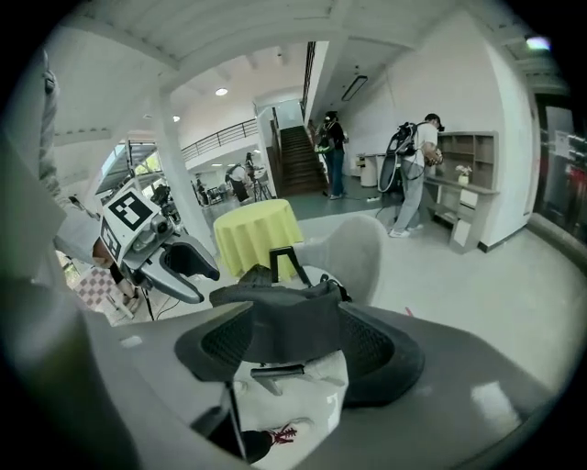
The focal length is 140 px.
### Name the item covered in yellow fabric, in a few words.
A round table with a tablecloth

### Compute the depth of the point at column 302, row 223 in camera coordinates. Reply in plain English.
The distance between the lens and the point at column 302, row 223 is 1.85 m.

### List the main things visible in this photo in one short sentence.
A round table with a cloth, a chair, a staircase, a shelved desk, several people and gripper devices are in view.

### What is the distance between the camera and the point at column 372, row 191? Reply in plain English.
The point at column 372, row 191 is at a depth of 2.48 m.

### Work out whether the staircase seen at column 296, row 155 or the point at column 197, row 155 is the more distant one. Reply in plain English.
Of the two, the staircase seen at column 296, row 155 and the point at column 197, row 155, the farther is the point at column 197, row 155.

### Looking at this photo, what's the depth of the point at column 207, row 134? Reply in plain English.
The estimated depth of the point at column 207, row 134 from the camera is 5.34 m.

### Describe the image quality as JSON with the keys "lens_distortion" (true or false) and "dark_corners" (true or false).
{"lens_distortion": true, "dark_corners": true}

